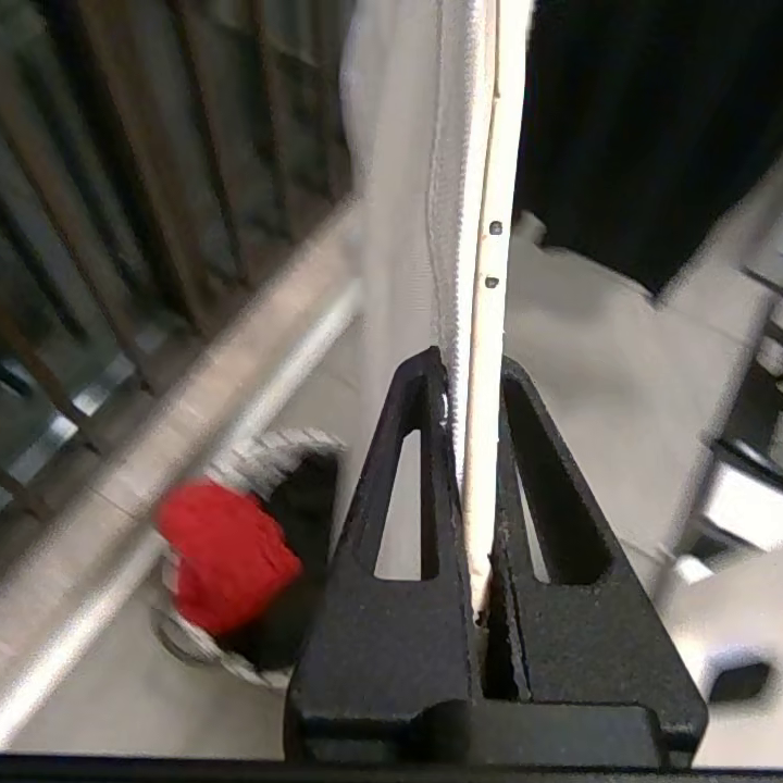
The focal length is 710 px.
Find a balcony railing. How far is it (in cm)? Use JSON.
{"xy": [20, 177], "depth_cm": 77.8}
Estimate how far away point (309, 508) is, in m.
1.066
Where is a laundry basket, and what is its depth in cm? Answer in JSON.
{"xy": [251, 469], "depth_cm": 110.7}
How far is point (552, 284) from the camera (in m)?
1.735
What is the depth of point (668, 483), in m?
1.391
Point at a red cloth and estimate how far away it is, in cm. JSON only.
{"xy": [237, 563], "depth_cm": 99.6}
